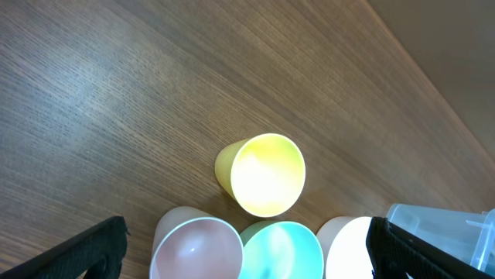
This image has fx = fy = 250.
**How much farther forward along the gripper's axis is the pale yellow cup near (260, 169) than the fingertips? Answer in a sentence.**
The remaining forward travel before the fingers are even with the pale yellow cup near (260, 169) is 19 cm.

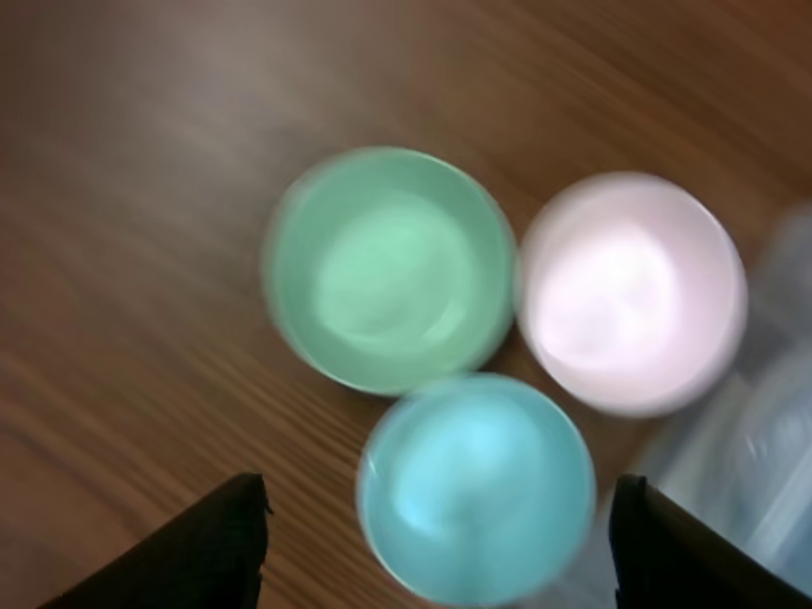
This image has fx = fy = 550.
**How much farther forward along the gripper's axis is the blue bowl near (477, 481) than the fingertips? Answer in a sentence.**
The remaining forward travel before the fingers are even with the blue bowl near (477, 481) is 17 cm.

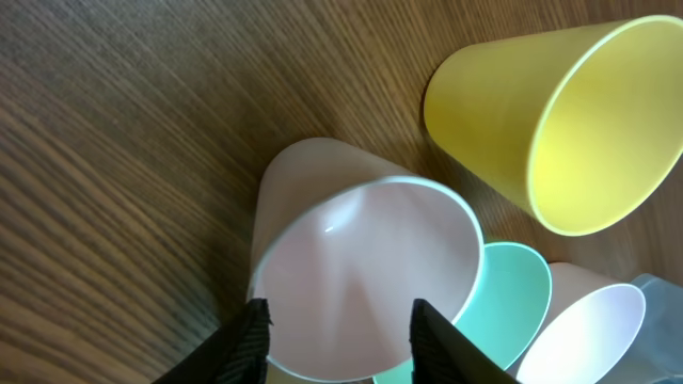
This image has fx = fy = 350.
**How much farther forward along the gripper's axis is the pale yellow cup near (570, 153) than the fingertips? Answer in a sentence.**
The remaining forward travel before the fingers are even with the pale yellow cup near (570, 153) is 8 cm.

